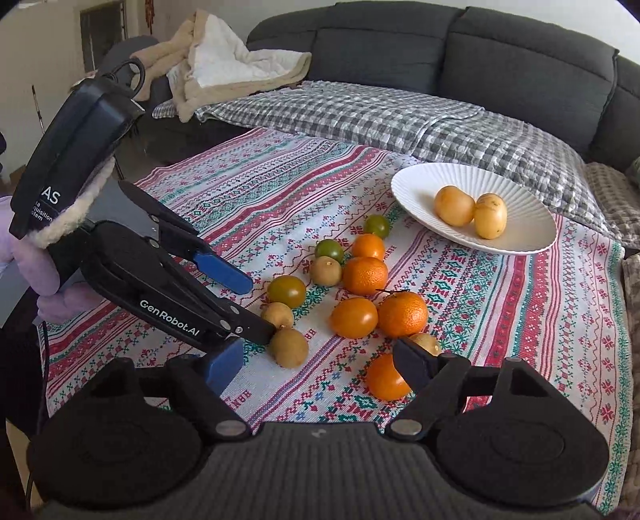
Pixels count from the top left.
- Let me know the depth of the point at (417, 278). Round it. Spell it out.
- twenty-seven centimetres
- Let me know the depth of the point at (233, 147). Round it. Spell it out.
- fifty-eight centimetres
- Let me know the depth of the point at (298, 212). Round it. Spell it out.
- thirty-five centimetres
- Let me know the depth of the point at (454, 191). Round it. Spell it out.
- thirty centimetres
